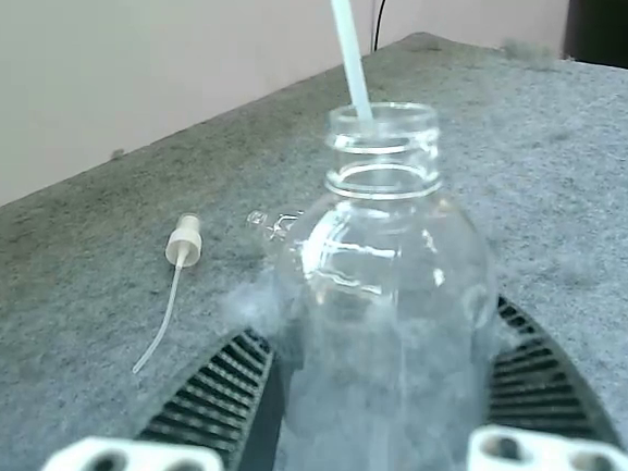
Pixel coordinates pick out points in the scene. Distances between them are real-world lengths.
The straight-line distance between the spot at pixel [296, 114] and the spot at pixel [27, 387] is 14.1 inches.
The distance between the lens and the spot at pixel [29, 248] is 14.6 inches.
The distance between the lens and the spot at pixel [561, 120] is 18.0 inches.
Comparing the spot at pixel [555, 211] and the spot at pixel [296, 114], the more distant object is the spot at pixel [296, 114].
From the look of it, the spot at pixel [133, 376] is 10.5 inches from the camera.
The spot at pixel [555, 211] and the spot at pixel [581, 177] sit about 2.2 inches from each other.
